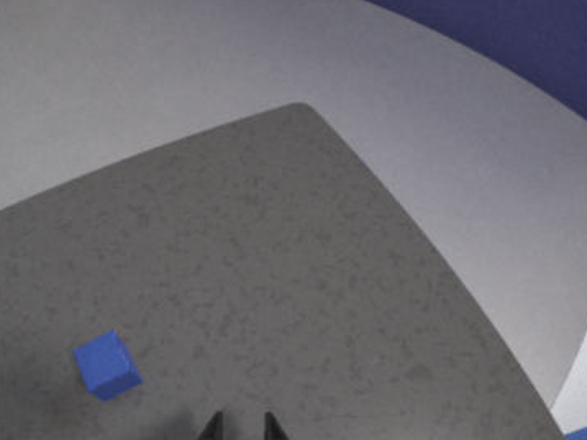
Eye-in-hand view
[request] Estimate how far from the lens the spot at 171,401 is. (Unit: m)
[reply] 0.180
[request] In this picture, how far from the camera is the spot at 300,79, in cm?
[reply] 35.3
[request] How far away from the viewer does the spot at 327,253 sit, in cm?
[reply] 24.0
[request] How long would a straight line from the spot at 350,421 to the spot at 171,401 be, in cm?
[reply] 9.0
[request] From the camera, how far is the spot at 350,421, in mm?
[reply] 180
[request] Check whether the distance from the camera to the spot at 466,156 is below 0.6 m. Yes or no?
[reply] yes
